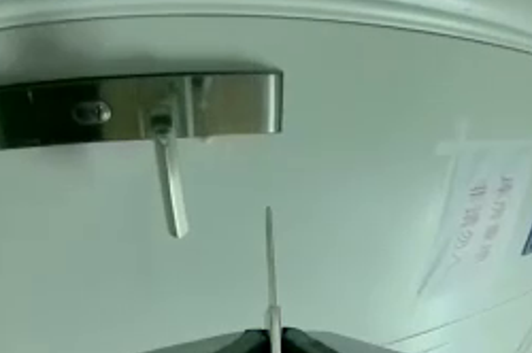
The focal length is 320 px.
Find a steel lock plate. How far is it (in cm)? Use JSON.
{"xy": [133, 111], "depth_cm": 31.3}
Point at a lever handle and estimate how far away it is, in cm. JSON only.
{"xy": [173, 188], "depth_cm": 29.7}
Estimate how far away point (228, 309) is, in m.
0.450
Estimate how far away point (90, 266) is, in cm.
37.6
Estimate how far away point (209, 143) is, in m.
0.356
